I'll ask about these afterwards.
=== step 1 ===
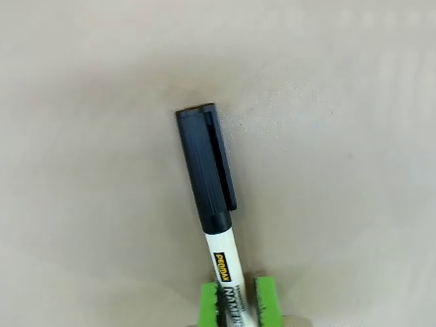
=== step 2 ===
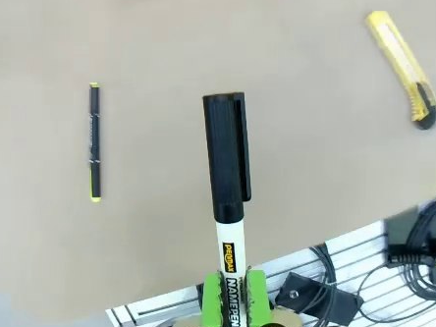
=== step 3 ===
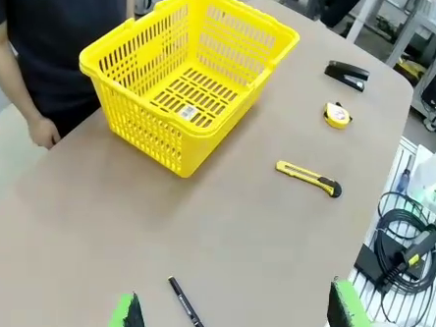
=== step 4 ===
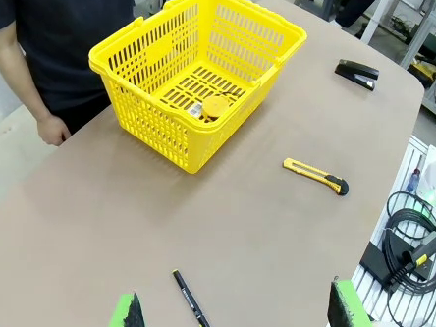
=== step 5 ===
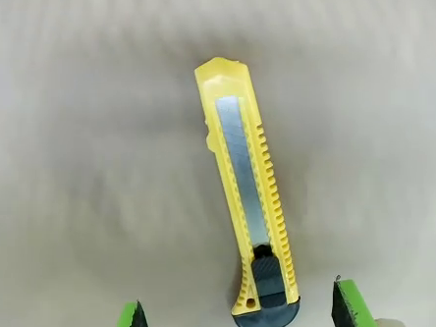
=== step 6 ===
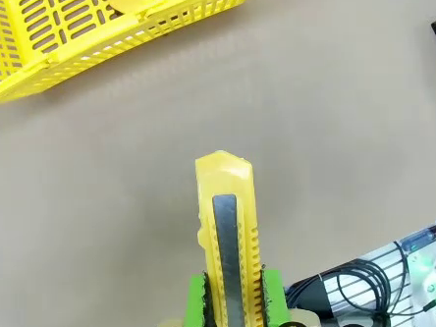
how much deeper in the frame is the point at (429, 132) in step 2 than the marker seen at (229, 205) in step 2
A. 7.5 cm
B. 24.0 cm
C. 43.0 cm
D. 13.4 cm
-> B
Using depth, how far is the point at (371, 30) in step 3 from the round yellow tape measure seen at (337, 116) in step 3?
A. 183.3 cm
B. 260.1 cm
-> B
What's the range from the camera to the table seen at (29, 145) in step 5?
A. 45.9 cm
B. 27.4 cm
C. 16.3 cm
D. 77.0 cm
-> C
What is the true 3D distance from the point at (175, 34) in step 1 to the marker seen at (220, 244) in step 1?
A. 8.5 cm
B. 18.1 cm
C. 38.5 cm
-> A
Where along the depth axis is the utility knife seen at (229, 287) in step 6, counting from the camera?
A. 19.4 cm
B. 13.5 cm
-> B
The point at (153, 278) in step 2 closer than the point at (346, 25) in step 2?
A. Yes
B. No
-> B
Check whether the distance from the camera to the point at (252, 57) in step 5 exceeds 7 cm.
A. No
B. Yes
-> B
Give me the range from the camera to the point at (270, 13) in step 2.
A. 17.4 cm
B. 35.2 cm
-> B
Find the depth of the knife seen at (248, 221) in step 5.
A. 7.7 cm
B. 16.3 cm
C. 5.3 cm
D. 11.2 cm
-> B
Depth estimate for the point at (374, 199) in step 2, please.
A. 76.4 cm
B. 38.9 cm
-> B
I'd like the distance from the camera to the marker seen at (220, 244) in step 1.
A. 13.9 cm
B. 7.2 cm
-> A
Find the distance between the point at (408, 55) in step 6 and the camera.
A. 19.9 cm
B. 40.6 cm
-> B
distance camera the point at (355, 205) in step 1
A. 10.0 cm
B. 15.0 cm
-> B
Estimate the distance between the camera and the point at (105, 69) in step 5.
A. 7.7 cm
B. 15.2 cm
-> B
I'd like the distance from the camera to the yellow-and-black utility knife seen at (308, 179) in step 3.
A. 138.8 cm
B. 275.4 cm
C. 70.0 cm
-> C
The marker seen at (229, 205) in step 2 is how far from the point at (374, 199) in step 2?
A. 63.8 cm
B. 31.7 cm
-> B
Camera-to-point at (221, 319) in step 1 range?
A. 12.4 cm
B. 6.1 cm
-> A
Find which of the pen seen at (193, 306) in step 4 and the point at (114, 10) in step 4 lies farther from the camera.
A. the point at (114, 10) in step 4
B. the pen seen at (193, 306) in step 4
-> A
